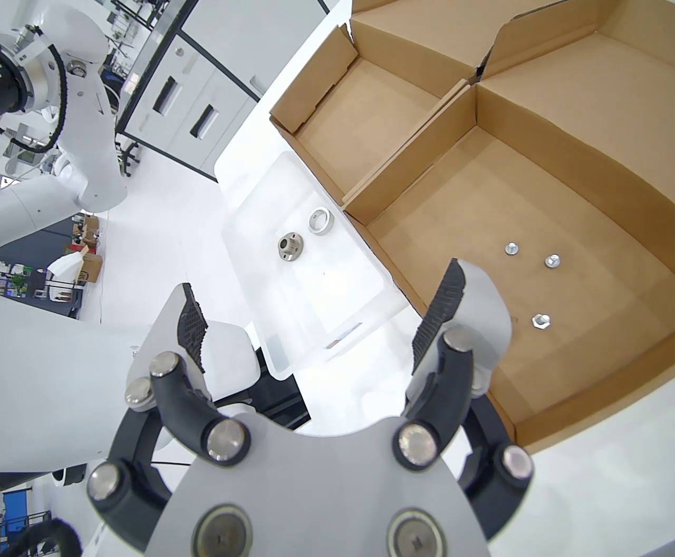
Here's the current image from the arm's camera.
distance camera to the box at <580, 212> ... 24.5cm
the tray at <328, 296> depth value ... 41.5cm
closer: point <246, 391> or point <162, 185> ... point <246, 391>
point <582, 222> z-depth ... 24.3cm
